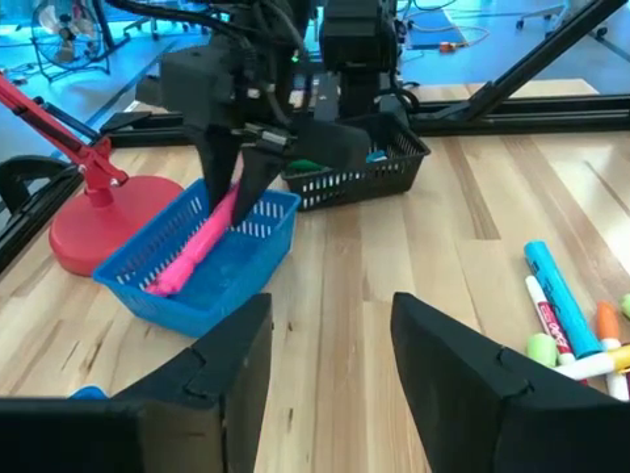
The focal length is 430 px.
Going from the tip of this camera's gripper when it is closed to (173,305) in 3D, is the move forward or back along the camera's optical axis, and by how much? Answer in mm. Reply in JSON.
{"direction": "forward", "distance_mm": 182}

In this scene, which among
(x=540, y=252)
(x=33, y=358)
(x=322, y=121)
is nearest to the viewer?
(x=322, y=121)

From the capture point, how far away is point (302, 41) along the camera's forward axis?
0.29 metres

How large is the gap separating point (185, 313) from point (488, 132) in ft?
1.51

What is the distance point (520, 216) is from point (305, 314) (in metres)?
0.24

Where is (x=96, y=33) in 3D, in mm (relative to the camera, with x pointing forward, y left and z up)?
(3558, 1881, 1744)

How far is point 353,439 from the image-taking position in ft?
0.87

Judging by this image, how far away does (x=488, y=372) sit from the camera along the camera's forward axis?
6.7 cm

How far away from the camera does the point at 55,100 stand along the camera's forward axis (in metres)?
3.15

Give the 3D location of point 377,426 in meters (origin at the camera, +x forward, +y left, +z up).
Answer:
(0.272, -0.040, -0.121)

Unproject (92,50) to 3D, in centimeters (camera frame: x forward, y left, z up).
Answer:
(359.0, 193.2, 161.2)

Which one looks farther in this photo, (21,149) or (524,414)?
(21,149)

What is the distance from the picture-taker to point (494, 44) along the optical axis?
10.789ft

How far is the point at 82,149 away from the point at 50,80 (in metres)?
3.90

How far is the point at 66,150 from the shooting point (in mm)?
402

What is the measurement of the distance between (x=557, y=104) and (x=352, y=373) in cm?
49.5

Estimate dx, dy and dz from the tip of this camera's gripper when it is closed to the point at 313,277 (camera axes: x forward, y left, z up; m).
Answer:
(0.270, 0.007, -0.017)

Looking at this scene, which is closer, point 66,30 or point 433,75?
point 433,75

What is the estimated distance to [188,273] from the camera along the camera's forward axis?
31.9 cm

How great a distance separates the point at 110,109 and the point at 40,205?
285.7cm

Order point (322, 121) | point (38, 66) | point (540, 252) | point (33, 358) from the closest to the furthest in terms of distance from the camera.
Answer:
point (322, 121), point (33, 358), point (540, 252), point (38, 66)

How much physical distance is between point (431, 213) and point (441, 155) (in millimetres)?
124

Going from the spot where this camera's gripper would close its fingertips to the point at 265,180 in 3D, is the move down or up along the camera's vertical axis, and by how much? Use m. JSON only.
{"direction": "up", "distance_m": 0.062}

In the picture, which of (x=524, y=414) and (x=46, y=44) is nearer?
(x=524, y=414)

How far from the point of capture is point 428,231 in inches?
16.56

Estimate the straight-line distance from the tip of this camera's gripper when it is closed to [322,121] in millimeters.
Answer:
205

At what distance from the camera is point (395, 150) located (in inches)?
19.96
